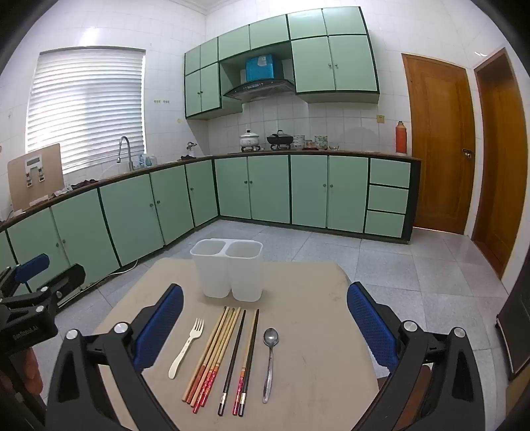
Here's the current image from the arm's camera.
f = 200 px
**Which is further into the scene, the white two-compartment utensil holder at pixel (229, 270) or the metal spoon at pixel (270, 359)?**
white two-compartment utensil holder

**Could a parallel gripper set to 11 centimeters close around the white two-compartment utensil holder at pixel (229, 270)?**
no

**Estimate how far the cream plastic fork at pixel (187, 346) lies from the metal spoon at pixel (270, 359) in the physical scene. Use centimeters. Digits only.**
15.5

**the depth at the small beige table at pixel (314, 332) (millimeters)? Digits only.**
341

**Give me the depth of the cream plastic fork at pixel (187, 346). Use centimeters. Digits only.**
31.0

